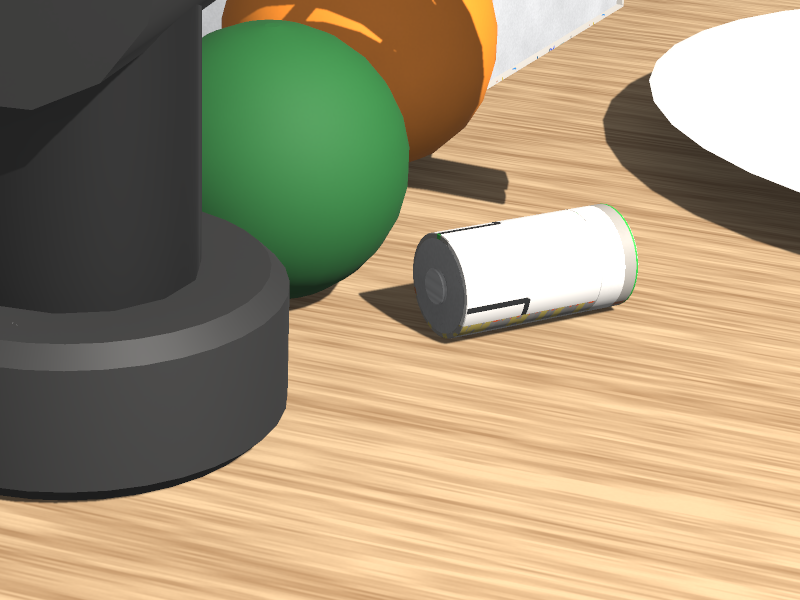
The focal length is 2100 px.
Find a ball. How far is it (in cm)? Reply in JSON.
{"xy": [301, 147], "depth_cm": 48.7}
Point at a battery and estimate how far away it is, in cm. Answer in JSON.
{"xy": [524, 270], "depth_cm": 50.2}
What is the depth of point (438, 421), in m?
0.468
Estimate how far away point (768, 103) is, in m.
0.664
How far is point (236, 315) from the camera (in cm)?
43.3
